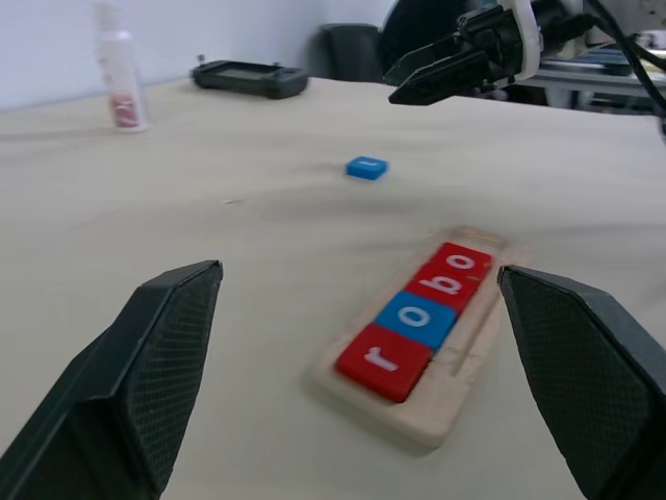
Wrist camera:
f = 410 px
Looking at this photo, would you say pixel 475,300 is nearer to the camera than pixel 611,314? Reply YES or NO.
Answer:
NO
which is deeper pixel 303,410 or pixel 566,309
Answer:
pixel 303,410
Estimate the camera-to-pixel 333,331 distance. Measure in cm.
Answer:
21.9
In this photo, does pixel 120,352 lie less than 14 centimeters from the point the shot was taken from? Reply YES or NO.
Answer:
YES
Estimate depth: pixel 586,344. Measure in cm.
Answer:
7.0
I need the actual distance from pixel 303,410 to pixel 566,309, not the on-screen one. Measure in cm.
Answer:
13.0
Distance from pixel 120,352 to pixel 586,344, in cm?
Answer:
7.6
